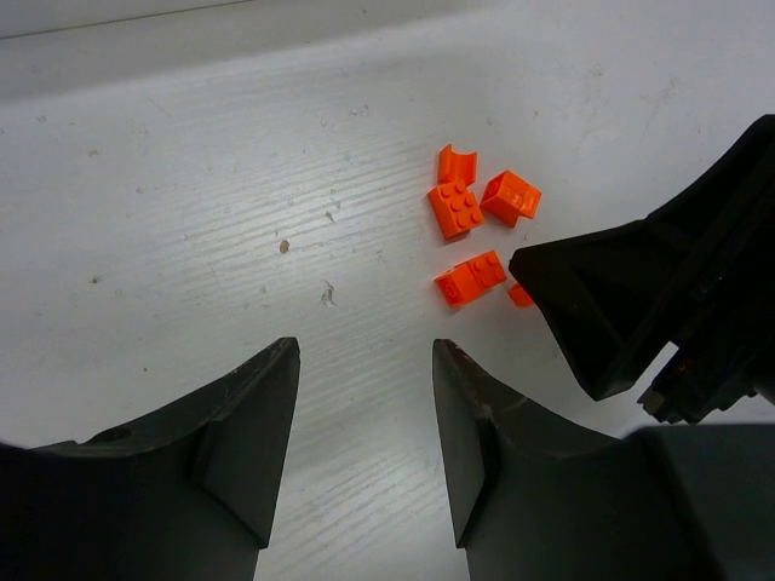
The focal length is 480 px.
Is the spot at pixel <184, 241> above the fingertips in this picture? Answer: yes
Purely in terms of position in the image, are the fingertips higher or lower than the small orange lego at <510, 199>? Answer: lower
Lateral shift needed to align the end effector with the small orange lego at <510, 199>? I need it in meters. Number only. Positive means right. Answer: 0.063
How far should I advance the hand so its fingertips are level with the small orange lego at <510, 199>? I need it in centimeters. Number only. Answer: 9.7
